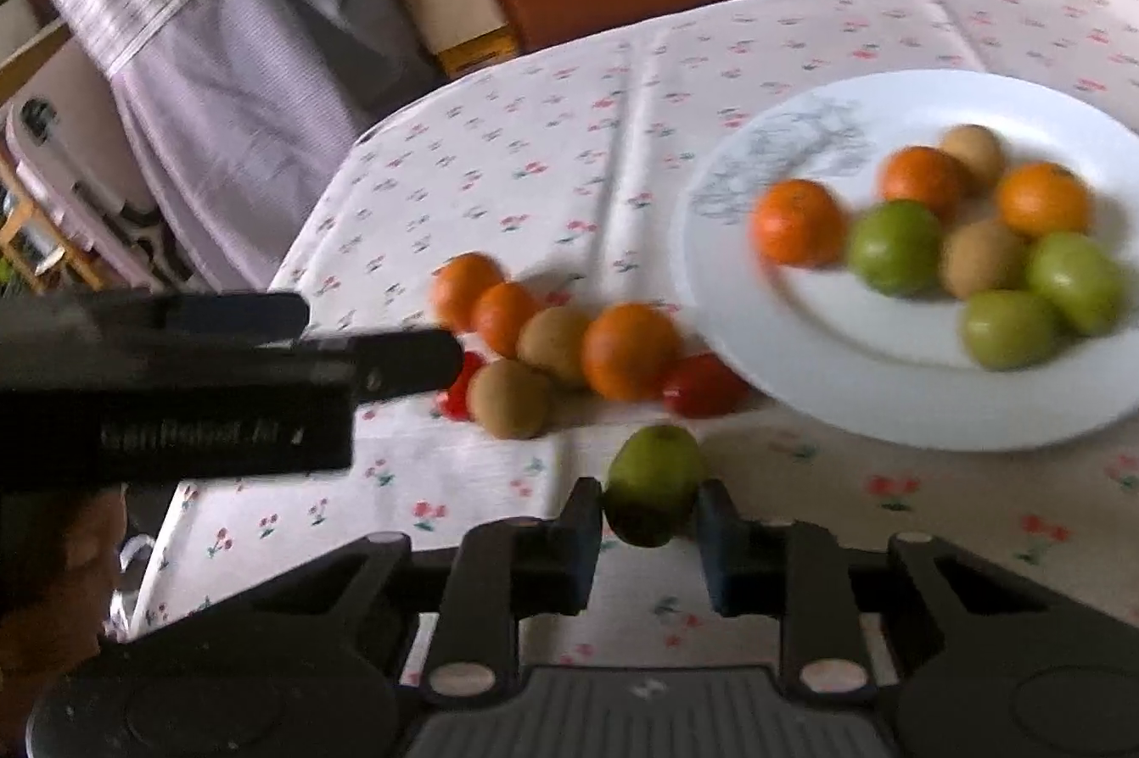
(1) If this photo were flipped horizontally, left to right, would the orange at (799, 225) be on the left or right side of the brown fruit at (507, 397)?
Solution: Left
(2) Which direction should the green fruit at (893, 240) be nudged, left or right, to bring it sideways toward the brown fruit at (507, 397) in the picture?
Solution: Left
